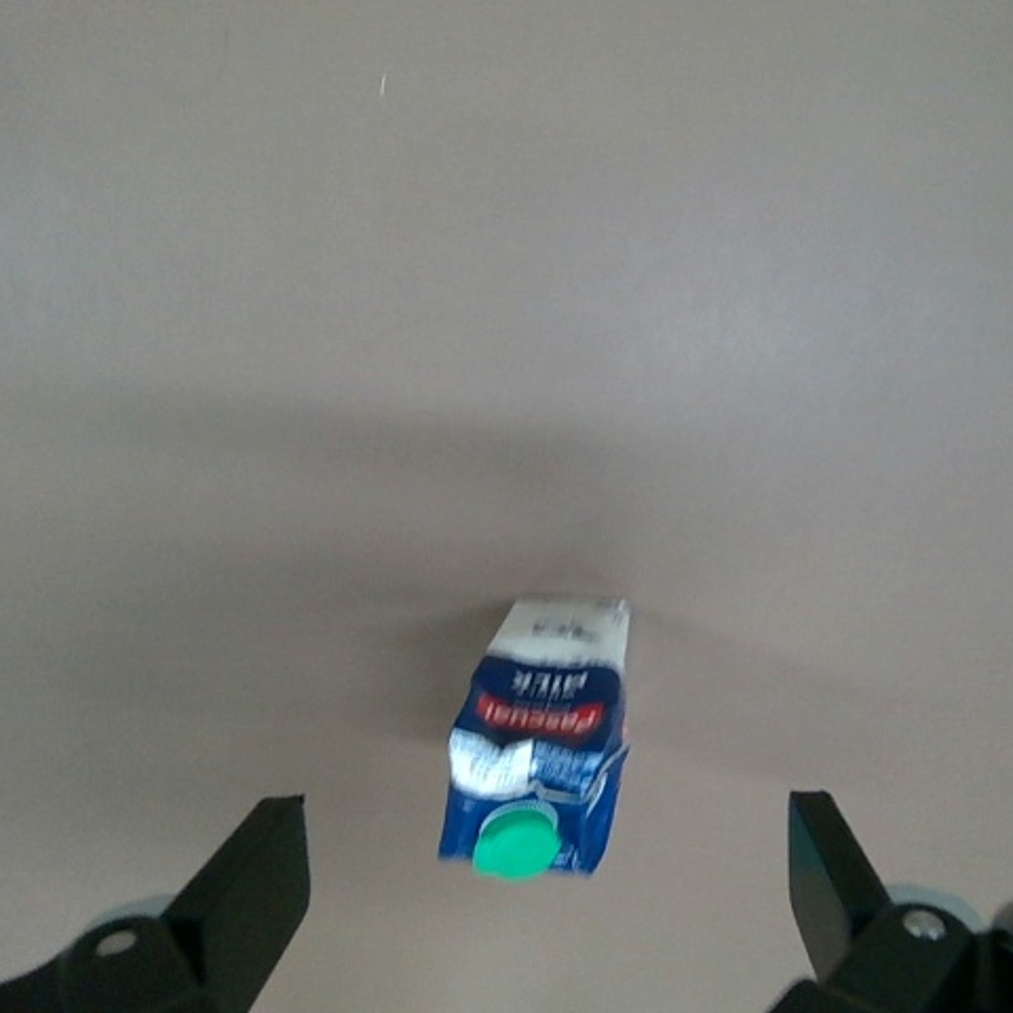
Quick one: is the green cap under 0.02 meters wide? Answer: Nope.
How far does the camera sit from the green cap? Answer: Roughly 0.331 meters.
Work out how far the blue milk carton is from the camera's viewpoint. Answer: Somewhere near 0.331 meters.
